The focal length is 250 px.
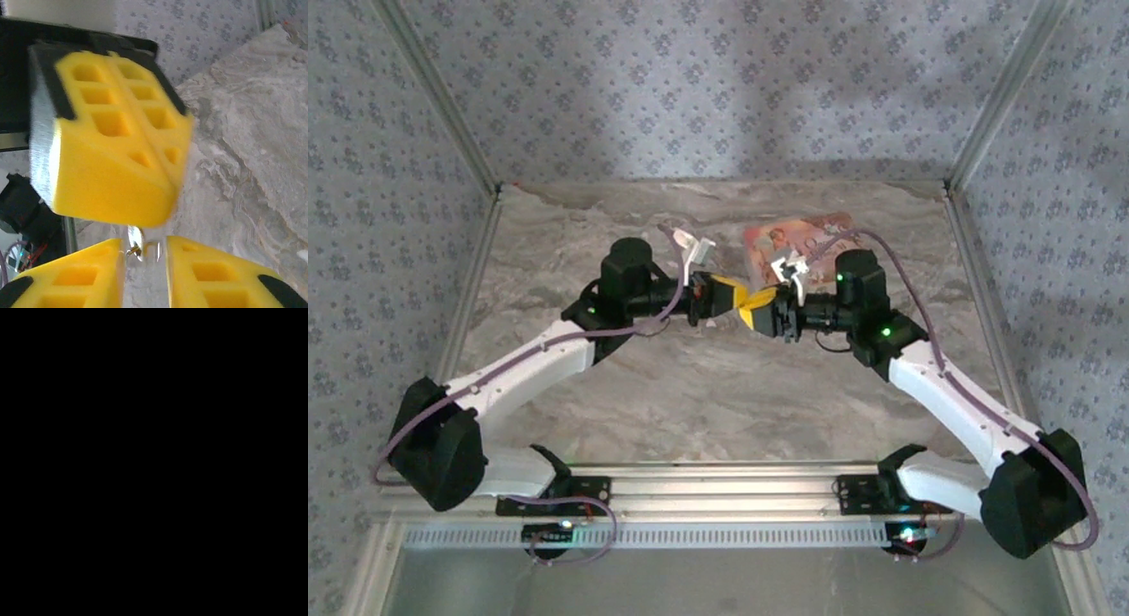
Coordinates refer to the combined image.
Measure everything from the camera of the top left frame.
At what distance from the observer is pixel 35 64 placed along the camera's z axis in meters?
0.077

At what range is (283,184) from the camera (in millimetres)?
369

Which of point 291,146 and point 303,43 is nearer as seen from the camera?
point 291,146

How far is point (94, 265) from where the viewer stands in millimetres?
71

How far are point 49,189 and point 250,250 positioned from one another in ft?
1.026

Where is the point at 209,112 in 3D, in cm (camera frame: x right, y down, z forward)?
(12.3, -9.4, 56.5)

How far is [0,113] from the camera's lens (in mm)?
106

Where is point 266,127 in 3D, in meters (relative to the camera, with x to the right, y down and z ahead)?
(0.203, -0.048, 0.460)

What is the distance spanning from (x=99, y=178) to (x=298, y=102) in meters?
0.499

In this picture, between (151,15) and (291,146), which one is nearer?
(291,146)

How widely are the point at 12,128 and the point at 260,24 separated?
2.784 feet

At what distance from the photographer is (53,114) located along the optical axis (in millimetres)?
66

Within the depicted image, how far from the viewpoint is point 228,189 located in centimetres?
40.2

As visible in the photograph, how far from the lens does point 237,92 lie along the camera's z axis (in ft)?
1.874

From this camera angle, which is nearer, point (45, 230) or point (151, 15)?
point (45, 230)

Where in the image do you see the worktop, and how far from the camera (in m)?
(270,142), 0.433 m

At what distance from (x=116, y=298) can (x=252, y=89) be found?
1.862 ft

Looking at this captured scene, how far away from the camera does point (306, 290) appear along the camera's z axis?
273mm

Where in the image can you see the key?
(136, 244)
